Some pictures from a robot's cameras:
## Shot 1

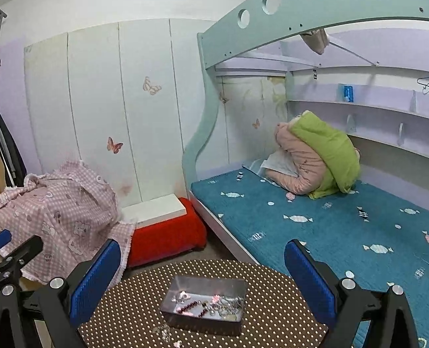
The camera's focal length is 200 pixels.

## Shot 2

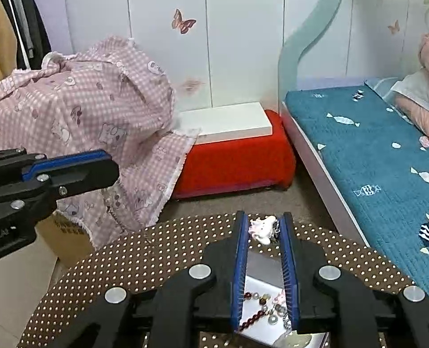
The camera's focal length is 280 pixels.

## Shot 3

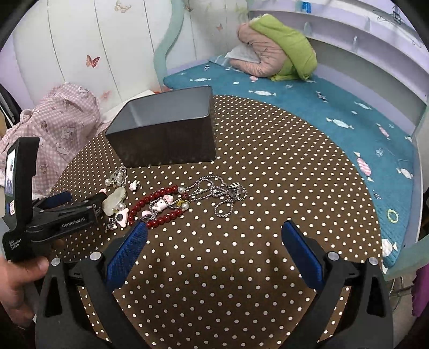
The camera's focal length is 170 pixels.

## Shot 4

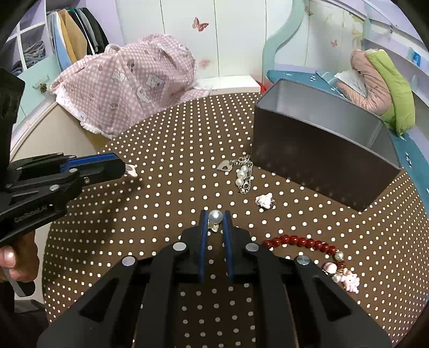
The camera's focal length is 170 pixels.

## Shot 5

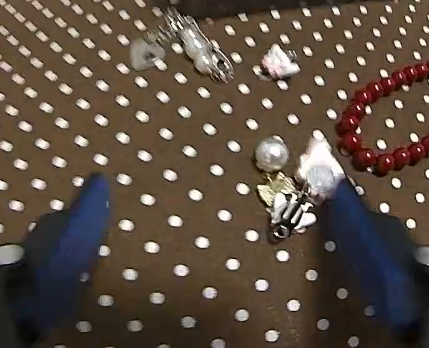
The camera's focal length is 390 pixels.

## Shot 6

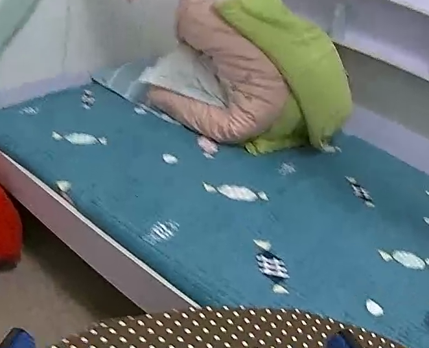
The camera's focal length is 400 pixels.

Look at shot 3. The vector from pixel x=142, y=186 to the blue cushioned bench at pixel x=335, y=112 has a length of 1.0 metres.
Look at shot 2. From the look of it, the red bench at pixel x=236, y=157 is 1.3 metres from the camera.
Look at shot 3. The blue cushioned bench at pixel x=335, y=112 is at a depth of 0.7 metres.
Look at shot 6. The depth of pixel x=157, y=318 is 0.3 metres.
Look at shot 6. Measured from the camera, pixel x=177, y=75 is 1.4 metres away.
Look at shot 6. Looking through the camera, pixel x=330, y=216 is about 1.1 metres away.
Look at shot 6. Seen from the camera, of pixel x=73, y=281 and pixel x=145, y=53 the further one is pixel x=145, y=53.
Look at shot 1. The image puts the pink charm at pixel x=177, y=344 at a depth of 0.3 metres.
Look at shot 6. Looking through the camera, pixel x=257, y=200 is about 1.1 metres away.
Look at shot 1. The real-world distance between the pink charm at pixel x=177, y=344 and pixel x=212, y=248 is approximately 1.3 metres.
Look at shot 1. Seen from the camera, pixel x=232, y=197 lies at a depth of 1.4 metres.
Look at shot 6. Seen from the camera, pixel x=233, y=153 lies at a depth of 1.3 metres.
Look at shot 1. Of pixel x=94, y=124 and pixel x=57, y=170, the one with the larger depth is pixel x=94, y=124.
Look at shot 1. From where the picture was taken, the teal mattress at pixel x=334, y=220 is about 1.0 metres away.
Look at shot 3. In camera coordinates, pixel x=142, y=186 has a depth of 0.2 metres.
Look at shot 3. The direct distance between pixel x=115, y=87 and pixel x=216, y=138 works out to 1.4 metres.
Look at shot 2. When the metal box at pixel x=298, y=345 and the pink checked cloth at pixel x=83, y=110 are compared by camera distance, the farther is the pink checked cloth.
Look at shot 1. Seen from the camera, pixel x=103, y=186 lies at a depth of 1.1 metres.
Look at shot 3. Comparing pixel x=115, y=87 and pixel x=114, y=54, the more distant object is pixel x=115, y=87.
